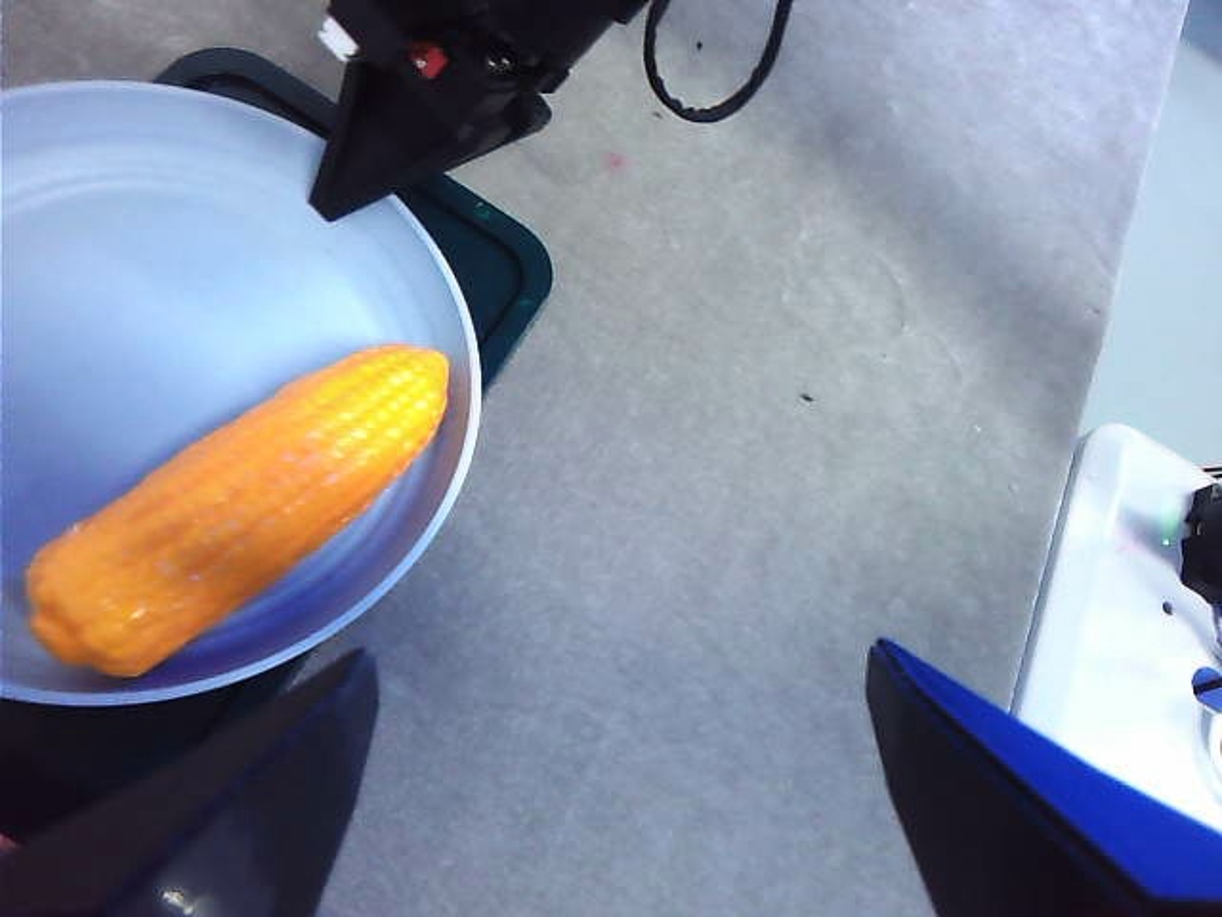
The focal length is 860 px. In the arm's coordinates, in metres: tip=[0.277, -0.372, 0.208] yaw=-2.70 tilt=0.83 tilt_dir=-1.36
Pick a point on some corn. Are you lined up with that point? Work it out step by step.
Corn: at (256, 495)
Where the gripper would land if lowered vertically: (493, 786)
Gap right in the image ≈ -0.077 m
Gap up in the image ≈ 0.071 m
Image right, in the arm's axes = (cos(yaw), sin(yaw)) = (cos(-2.70), sin(-2.70)) = (-0.904, -0.427)
Image up, in the arm's axes = (-sin(yaw), cos(yaw)) = (0.427, -0.904)
Move = gap right * image right + gap up * image up = -0.077 * (-0.904, -0.427) + 0.071 * (0.427, -0.904) = (0.100, -0.031) m
Goal = tip + move = (0.277, -0.372) + (0.100, -0.031) = (0.377, -0.403) m
Distance to move = sqrt(0.100^2 + (-0.031)^2) = 0.105 m
Lined up (within 0.02 m)? 0.105 >= 0.02, so no
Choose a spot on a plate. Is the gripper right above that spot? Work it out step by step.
Plate: at (176, 277)
Where the gripper would land if lowered vertically: (493, 786)
Gap right in the image ≈ -0.122 m
Gap up in the image ≈ 0.161 m
Image right, in the arm's axes = (cos(yaw), sin(yaw)) = (cos(-2.70), sin(-2.70)) = (-0.904, -0.427)
Image up, in the arm's axes = (-sin(yaw), cos(yaw)) = (0.427, -0.904)
Move = gap right * image right + gap up * image up = -0.122 * (-0.904, -0.427) + 0.161 * (0.427, -0.904) = (0.179, -0.093) m
Goal = tip + move = (0.277, -0.372) + (0.179, -0.093) = (0.456, -0.465) m
Distance to move = sqrt(0.179^2 + (-0.093)^2) = 0.202 m
Lined up (within 0.02 m)? 0.202 >= 0.02, so no
